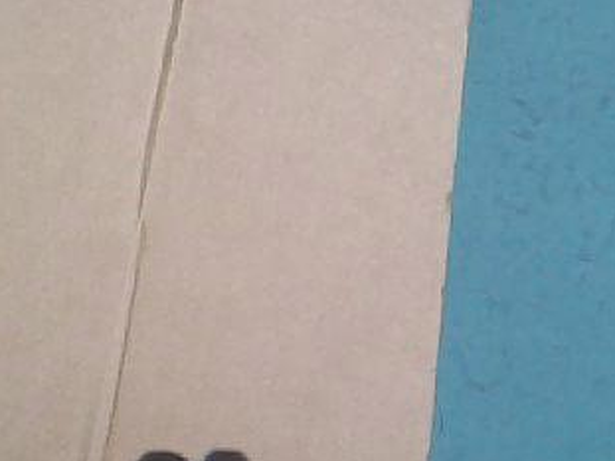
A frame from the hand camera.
From the lens, the spot at (546,196) is about 13.3 inches away.
The camera depth at the spot at (390,194) is 13.0 inches.
The Euclidean distance from the spot at (499,305) to the spot at (499,28) measures 4.0 inches.
Checking the spot at (499,28) against the spot at (80,293), the one with less depth is the spot at (80,293).
In camera coordinates, the spot at (349,287) has a depth of 12.4 inches.
A straight line from the spot at (546,196) to the spot at (566,380) would be 2.4 inches long.
